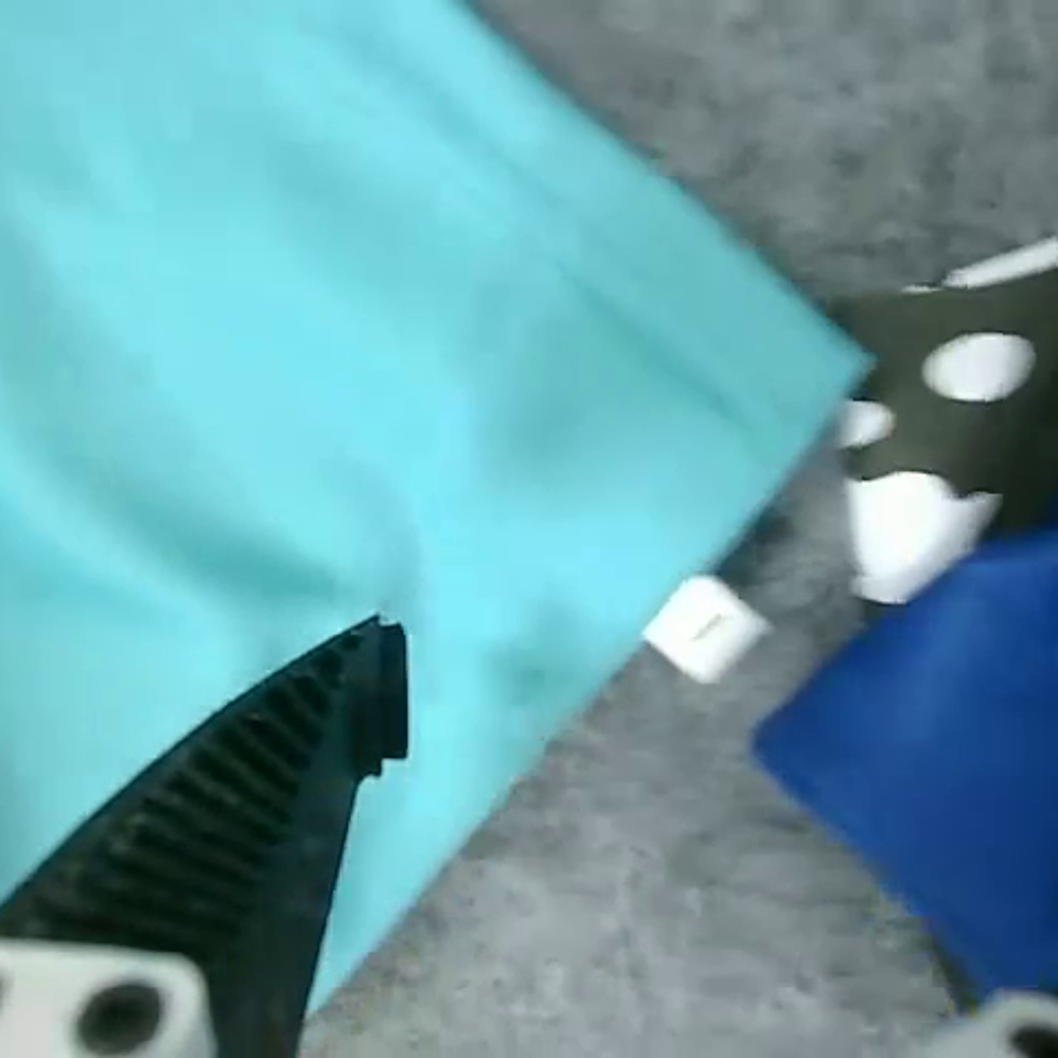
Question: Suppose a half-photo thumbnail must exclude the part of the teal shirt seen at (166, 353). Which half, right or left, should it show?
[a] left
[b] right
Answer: b

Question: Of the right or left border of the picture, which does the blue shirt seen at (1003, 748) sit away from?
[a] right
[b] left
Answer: b

